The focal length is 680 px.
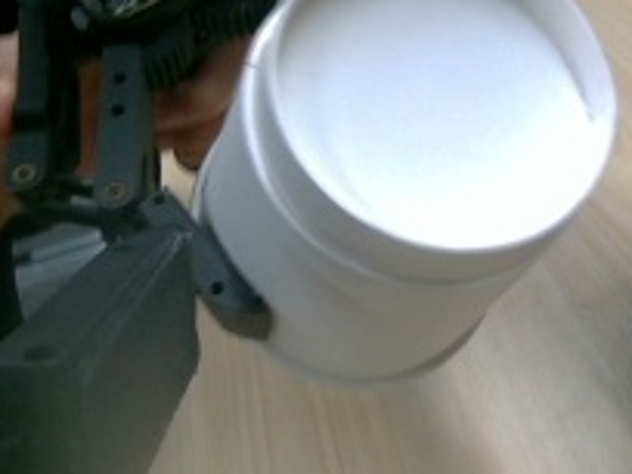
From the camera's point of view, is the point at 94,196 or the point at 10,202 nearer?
the point at 94,196

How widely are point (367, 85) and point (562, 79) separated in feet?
0.12

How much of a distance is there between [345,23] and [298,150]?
0.03m

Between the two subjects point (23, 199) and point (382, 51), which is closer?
point (382, 51)

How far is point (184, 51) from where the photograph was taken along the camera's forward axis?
0.19 meters

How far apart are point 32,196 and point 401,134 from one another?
0.325ft

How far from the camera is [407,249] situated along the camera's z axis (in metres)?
0.10

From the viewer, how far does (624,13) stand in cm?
40.4

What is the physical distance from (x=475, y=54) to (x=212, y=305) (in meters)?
0.08

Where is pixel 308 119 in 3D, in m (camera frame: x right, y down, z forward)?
(-0.001, -0.019, 0.108)

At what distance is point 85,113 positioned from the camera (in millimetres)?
194

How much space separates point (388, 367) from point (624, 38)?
0.32 m

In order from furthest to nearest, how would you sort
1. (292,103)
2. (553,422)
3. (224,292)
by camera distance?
(553,422)
(224,292)
(292,103)

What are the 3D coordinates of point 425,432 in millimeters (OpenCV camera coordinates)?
(39, 69, 236)

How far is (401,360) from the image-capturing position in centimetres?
15.5

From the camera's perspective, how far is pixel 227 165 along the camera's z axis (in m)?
0.14

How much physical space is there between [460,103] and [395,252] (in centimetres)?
2.8

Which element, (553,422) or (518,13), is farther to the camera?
(553,422)

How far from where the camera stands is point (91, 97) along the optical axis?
195 mm

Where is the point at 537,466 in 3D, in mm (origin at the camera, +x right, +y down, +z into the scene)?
(73, 75, 217)

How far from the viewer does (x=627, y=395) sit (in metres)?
0.23

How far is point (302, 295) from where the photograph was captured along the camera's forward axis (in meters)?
0.14

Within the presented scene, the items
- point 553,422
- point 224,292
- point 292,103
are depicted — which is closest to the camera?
point 292,103
